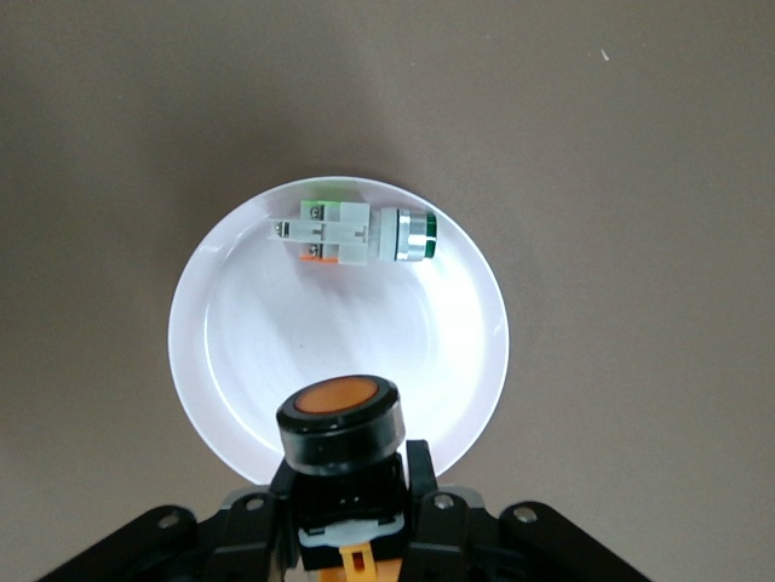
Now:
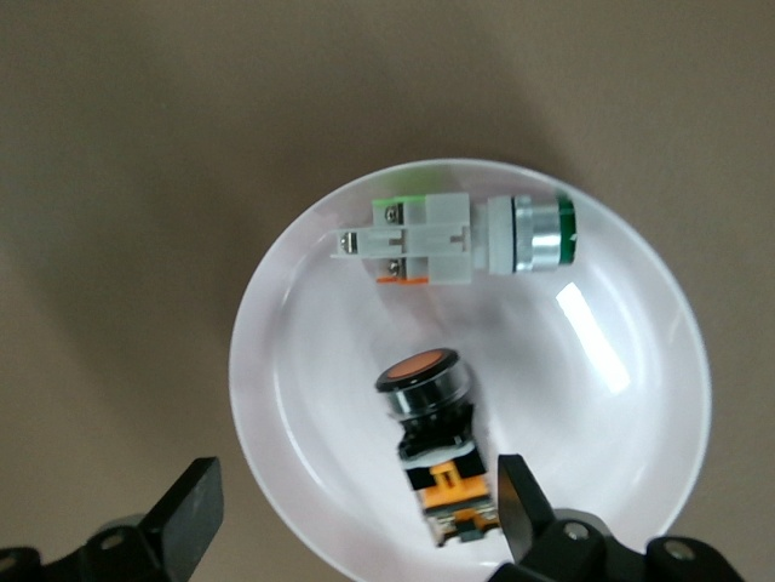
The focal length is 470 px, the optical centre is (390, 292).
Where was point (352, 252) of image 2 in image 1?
[284, 236]
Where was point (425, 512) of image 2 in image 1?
hidden
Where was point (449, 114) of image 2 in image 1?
[359, 143]
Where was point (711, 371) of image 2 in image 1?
[512, 336]
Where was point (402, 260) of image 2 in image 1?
[320, 245]
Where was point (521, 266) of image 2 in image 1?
[400, 256]
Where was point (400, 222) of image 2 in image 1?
[321, 218]
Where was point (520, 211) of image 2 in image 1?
[402, 219]
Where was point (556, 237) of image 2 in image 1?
[423, 238]
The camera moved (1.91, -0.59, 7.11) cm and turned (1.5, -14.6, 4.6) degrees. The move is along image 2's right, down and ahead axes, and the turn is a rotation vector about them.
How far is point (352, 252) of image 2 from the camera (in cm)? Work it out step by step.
Same point in image 1: (284, 236)
Lens distortion: small
With the camera's turn undone = (284, 236) rotated by (-1.5, 14.6, -4.6) degrees = (402, 253)
Disparity in x = 402 - 352 = 50 px
Pixels from centre = 402 - 390 = 12 px
Depth = (focal length · move right - pixels from centre · move ahead) / disparity = (470 · 1.91 - 12 · 7.11) / 50 = (897.7 - 85.32) / 50 = 812.38 / 50 = 16.2 cm
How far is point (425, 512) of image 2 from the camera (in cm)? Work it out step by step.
Same point in image 1: hidden, so can't triangulate
Depth by eye ≈ 17.4 cm
